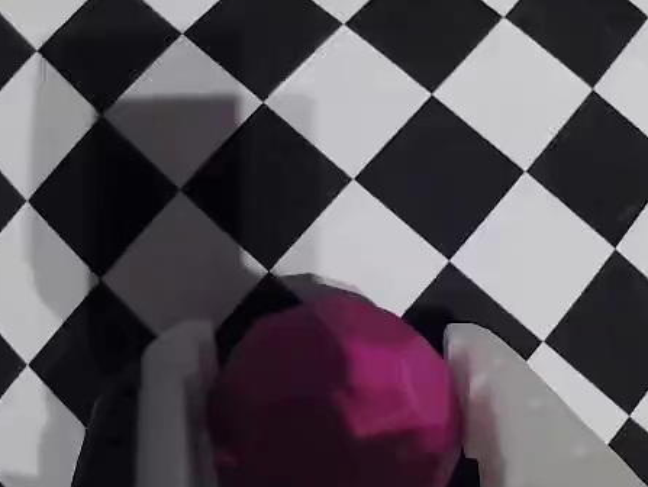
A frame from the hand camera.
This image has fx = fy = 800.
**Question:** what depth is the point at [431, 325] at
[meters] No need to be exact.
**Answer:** Looking through the camera, the point at [431, 325] is about 0.12m away.

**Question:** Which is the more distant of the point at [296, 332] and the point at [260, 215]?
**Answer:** In terms of distance to the camera, between the point at [296, 332] and the point at [260, 215] the larger belongs to the point at [260, 215].

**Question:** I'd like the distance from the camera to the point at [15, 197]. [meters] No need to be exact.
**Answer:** The estimated depth of the point at [15, 197] from the camera is 0.13m.

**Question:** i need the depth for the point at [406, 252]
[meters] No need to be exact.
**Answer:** Relative to the camera, the point at [406, 252] sits at a depth of 0.13m.

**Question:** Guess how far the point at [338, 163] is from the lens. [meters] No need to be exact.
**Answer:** The depth of the point at [338, 163] is 0.13m.

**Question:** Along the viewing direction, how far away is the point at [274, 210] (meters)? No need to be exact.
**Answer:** The range from the camera to the point at [274, 210] is 0.13m.

